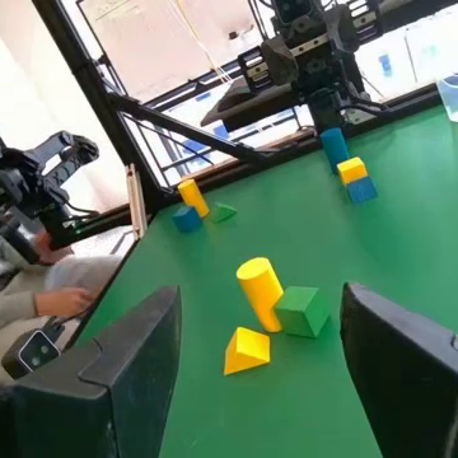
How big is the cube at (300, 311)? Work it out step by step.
Actual span: about 4.5 cm
Endpoints: (275, 309), (328, 314)
Span in the image = sqrt((328 - 275)^2 + (314 - 309)^2) = 53 px
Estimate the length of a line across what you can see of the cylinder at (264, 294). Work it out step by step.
Actual span: about 2.8 cm
Endpoints: (250, 302), (280, 287)
Span in the image = sqrt((280 - 250)^2 + (302 - 287)^2) = 34 px
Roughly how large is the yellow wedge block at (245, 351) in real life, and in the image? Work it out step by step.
Actual span: about 3.6 cm
Endpoints: (225, 351), (269, 351)
Span in the image = 269 - 225 = 44 px
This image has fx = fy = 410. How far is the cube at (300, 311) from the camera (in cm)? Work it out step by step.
Distance from the camera = focal length * actual span / span in the image = 410 * 4.5 / 53 = 34.8 cm
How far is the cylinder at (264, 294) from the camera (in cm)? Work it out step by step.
Distance from the camera = focal length * actual span / span in the image = 410 * 2.8 / 34 = 33.8 cm
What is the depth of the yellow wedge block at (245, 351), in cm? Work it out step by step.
Distance from the camera = focal length * actual span / span in the image = 410 * 3.6 / 44 = 33.5 cm
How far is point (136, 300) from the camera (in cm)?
52.9
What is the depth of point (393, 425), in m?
0.078
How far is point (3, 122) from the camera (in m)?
2.534
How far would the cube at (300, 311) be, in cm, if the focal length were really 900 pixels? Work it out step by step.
Distance from the camera = focal length * actual span / span in the image = 900 * 4.5 / 53 = 76.4 cm
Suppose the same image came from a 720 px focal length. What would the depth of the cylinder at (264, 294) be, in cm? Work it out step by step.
Distance from the camera = focal length * actual span / span in the image = 720 * 2.8 / 34 = 59.3 cm
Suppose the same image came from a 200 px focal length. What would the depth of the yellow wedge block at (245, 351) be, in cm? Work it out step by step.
Distance from the camera = focal length * actual span / span in the image = 200 * 3.6 / 44 = 16.4 cm
